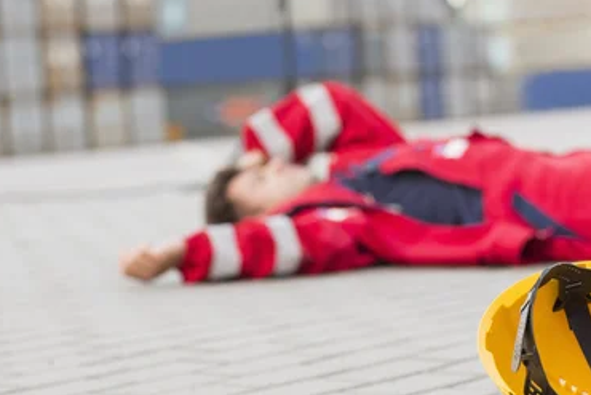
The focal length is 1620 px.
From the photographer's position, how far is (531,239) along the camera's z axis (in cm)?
600

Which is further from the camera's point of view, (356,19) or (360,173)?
(356,19)

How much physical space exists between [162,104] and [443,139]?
1028 inches

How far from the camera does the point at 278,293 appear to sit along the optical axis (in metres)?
6.02

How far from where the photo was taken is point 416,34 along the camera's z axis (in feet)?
114

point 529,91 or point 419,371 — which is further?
point 529,91

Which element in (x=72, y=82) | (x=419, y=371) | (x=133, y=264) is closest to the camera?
(x=419, y=371)

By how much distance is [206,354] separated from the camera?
4534mm

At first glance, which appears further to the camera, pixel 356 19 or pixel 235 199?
pixel 356 19

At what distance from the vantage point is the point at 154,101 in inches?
1266

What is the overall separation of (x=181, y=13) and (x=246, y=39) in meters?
1.58

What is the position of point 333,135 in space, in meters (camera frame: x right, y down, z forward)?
(0.16, -0.27, 7.02)

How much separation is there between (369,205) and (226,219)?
2.23 feet

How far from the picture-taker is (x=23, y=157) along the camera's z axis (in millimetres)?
30222

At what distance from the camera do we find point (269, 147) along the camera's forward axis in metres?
6.95

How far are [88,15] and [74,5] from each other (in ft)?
1.12

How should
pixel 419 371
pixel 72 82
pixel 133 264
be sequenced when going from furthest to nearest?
pixel 72 82 > pixel 133 264 > pixel 419 371

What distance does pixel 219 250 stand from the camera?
6.28 m

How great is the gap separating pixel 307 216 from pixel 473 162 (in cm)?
70

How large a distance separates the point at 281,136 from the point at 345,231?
0.61 metres

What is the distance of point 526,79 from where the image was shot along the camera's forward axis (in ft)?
133

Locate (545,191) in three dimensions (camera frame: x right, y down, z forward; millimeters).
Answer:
(925, -24, 5970)

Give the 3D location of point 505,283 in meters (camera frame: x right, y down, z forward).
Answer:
(0.74, 0.31, 5.73)
